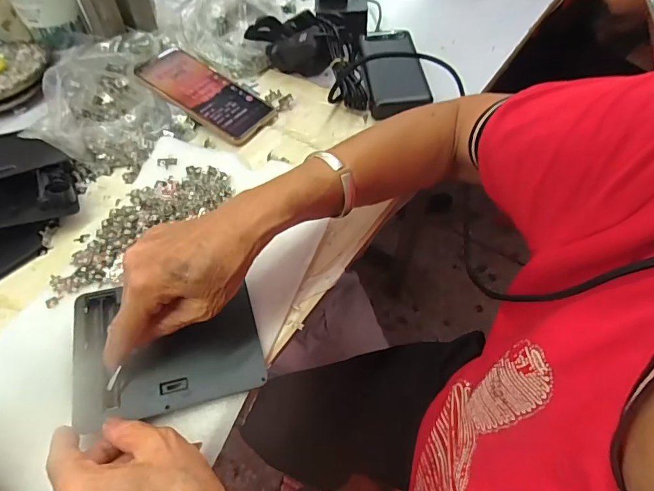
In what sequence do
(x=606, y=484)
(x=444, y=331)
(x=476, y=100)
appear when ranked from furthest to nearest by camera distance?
(x=444, y=331) > (x=476, y=100) > (x=606, y=484)

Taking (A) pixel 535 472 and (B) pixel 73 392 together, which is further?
(B) pixel 73 392

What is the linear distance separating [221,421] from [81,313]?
141 mm

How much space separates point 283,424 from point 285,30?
520 millimetres

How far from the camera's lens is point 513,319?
0.368 m

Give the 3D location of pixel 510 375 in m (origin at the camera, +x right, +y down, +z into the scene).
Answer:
(0.132, 0.093, 0.310)

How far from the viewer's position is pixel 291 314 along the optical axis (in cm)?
36.5

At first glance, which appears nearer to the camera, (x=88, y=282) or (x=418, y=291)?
(x=88, y=282)

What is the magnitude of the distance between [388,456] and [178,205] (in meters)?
0.403

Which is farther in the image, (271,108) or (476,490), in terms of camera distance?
(271,108)

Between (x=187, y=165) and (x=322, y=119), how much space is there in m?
0.172

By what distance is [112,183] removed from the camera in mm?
458

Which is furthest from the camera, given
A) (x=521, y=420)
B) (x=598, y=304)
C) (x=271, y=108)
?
(x=271, y=108)

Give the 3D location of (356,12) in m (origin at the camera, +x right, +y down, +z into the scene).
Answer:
(0.040, -0.315, 0.586)

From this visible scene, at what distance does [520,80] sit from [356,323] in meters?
0.673

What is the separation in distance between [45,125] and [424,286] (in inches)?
38.67

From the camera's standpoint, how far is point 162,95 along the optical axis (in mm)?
496

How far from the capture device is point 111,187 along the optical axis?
0.455m

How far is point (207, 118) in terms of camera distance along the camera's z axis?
49.0cm

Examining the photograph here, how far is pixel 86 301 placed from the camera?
0.347m

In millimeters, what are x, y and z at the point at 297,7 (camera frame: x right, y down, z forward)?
(-46, -373, 682)

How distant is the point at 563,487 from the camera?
0.240 m

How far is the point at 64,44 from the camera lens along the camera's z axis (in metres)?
0.562
